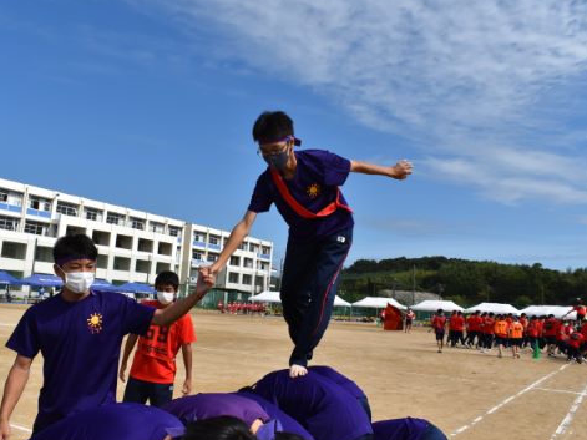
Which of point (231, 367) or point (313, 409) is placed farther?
point (231, 367)

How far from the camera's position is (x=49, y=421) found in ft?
11.1

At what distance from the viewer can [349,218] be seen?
188 inches

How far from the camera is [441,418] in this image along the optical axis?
8751 mm

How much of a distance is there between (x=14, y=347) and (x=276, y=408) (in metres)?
1.55

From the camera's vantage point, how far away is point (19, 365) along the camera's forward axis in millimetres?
3427

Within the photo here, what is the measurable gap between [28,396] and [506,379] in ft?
36.7

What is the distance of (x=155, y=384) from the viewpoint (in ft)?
19.1

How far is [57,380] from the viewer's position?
3.37 m

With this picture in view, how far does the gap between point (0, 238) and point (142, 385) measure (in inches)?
2574

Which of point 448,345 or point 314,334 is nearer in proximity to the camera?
point 314,334

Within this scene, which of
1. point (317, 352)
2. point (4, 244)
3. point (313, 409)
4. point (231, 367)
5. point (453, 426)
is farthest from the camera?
point (4, 244)

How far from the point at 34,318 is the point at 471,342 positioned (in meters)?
27.0

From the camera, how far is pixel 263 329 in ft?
114

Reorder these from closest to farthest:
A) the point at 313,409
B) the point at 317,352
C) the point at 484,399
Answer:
the point at 313,409
the point at 484,399
the point at 317,352

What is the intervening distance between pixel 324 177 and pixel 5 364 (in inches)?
398

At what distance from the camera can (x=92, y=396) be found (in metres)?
3.40

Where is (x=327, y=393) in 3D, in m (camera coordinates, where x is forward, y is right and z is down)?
(3.39, 0.19, 0.98)

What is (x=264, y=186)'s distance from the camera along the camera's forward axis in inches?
184

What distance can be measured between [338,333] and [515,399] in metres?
26.5

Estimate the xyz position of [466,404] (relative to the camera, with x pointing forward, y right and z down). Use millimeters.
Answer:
(10283, 2975, 3168)

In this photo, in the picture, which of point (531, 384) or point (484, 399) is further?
point (531, 384)

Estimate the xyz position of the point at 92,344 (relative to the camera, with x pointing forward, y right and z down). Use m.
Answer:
(3.42, -1.15, 0.71)
